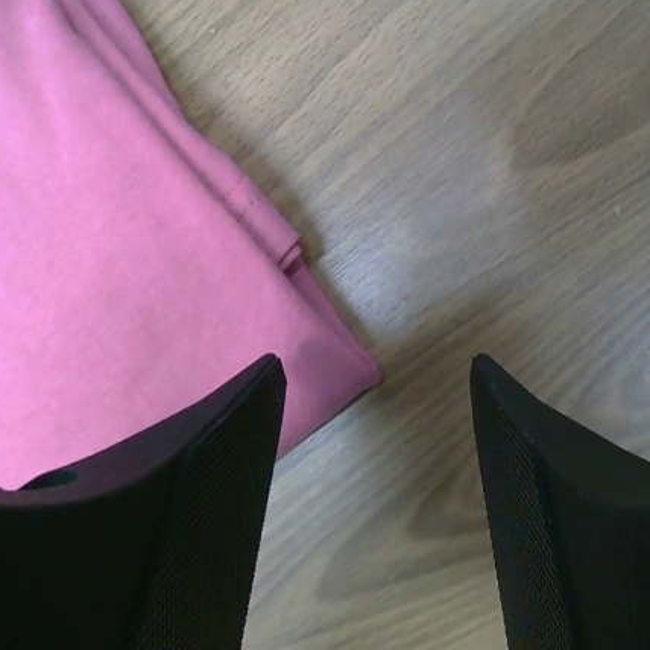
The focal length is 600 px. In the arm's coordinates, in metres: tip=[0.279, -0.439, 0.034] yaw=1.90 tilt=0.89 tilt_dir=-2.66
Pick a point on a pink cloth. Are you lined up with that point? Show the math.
Pink cloth: at (102, 269)
Where the gripper would land if it went straight down: (391, 350)
Gap right in the picture ≈ -0.074 m
Gap up in the picture ≈ 0.023 m
Picture right, in the arm's axes = (cos(yaw), sin(yaw)) = (cos(1.90), sin(1.90)) = (-0.323, 0.946)
Picture up, in the arm's axes = (-sin(yaw), cos(yaw)) = (-0.946, -0.323)
Move = gap right · picture right + gap up · picture up = -0.074 · (-0.323, 0.946) + 0.023 · (-0.946, -0.323) = (0.002, -0.077) m
Goal = tip + move = (0.279, -0.439) + (0.002, -0.077) = (0.281, -0.516) m
Distance to move = √(0.002² + (-0.077)²) = 0.077 m
Lined up (within 0.02 m)? 0.077 ≥ 0.02, so no
